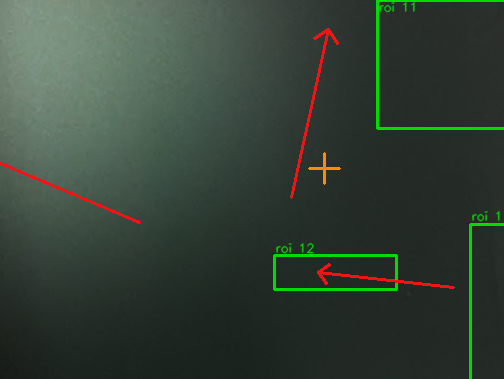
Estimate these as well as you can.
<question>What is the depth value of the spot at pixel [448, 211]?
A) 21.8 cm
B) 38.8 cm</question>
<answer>A</answer>
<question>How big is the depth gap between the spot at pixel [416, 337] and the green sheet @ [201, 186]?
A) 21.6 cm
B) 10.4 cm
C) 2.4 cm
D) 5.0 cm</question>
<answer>D</answer>
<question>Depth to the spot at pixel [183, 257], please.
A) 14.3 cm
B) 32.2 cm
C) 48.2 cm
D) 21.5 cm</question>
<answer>A</answer>
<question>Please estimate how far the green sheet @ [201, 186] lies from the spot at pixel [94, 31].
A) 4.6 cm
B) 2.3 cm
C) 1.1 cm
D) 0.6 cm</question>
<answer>A</answer>
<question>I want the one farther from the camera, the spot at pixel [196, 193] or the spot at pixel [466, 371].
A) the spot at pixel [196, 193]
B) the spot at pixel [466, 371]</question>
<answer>B</answer>
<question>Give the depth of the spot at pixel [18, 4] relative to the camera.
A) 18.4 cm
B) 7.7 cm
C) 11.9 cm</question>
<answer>C</answer>
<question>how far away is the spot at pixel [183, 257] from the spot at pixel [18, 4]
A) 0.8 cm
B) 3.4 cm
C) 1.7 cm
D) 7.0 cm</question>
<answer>D</answer>
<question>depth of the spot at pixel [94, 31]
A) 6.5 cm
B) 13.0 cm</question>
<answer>B</answer>
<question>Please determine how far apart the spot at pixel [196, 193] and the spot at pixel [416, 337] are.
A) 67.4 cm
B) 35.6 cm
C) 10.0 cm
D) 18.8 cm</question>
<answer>C</answer>
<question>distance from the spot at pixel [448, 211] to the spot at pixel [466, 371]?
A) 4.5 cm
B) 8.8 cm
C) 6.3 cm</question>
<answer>C</answer>
